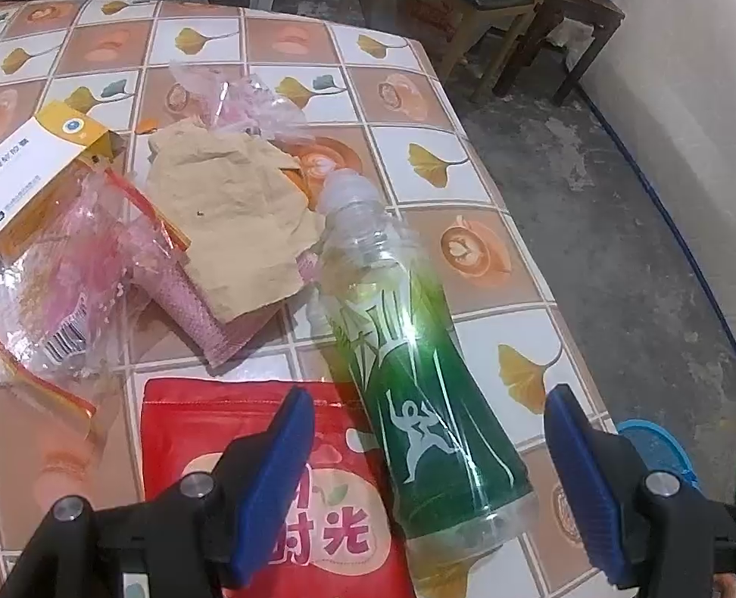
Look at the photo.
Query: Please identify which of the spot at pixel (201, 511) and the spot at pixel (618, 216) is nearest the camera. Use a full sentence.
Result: Measured from the camera, the closer of the spot at pixel (201, 511) and the spot at pixel (618, 216) is the spot at pixel (201, 511).
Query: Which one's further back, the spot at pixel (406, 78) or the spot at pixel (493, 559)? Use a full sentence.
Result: As for the spot at pixel (406, 78) and the spot at pixel (493, 559), the farther away is the spot at pixel (406, 78).
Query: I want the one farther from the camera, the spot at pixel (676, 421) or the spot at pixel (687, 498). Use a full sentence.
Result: From the camera's viewpoint, the farther of the spot at pixel (676, 421) and the spot at pixel (687, 498) is the spot at pixel (676, 421).
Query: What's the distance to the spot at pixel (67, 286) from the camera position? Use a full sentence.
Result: The spot at pixel (67, 286) is at a depth of 23.6 centimetres.
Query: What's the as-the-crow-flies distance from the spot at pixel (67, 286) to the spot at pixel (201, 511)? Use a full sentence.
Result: The distance from the spot at pixel (67, 286) to the spot at pixel (201, 511) is 22.6 centimetres.
